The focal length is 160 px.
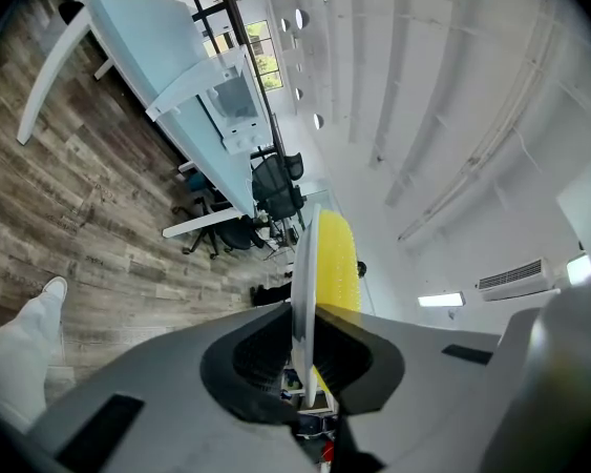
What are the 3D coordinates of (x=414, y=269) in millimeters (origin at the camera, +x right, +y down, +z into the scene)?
(2974, 869, 3420)

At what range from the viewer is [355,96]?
356.3 cm

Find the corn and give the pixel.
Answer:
(338, 262)

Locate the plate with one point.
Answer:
[305, 266]

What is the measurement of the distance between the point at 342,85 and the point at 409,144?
10.657 feet

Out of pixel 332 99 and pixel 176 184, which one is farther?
pixel 332 99

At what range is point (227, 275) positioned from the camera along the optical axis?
71.82 inches

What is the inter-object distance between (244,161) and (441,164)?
325.5 centimetres

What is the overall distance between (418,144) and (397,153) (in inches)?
39.06

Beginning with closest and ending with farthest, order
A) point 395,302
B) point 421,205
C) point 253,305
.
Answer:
1. point 253,305
2. point 421,205
3. point 395,302

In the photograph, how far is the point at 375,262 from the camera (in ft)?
13.115

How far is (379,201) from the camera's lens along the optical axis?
14.713 feet

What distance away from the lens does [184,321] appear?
1.018m

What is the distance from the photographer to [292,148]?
19.197ft

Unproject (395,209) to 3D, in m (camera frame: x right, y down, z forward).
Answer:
(2.867, -0.746, 4.070)

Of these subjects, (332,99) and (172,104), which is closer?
(172,104)

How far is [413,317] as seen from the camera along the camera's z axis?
321.2 centimetres

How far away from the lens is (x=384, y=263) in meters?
3.889

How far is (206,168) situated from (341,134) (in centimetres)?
650.7
